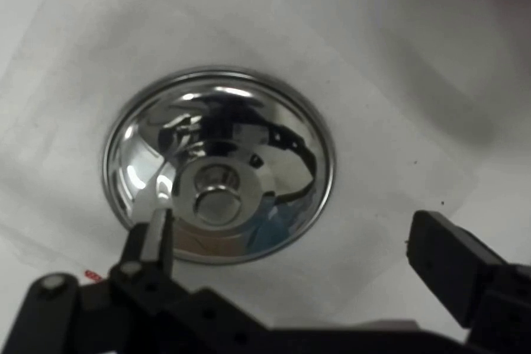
Query: Would the small steel lid at (225, 140) go between two walls 6 inches apart? Yes or no?
Result: yes
Query: Give the depth of the small steel lid at (225, 140) relative to the camera. Report lengths in inches.
Result: It's about 6.4 inches away.
